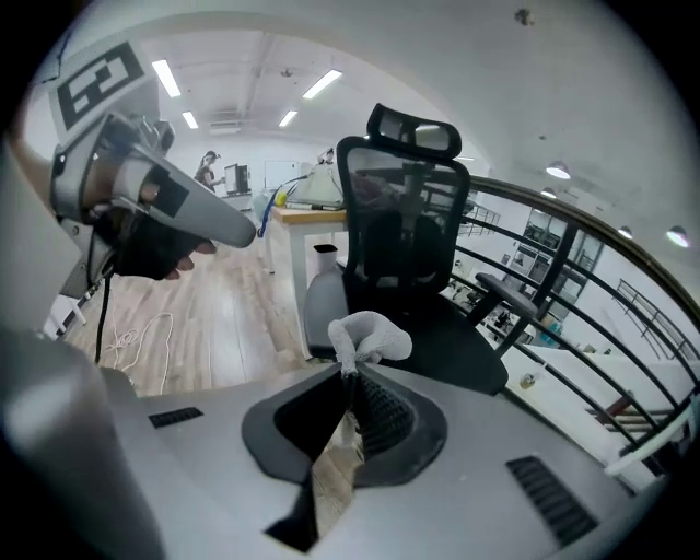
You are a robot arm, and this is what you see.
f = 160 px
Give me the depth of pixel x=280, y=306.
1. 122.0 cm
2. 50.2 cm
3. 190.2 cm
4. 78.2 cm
1
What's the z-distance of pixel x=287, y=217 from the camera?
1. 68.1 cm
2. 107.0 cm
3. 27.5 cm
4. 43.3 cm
4
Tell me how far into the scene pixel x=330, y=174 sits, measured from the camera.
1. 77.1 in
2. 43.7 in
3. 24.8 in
3
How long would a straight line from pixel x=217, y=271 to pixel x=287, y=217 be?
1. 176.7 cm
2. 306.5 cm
1
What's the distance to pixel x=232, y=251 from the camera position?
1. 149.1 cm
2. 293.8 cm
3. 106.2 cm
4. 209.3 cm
4
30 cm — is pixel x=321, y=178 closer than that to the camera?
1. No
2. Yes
1
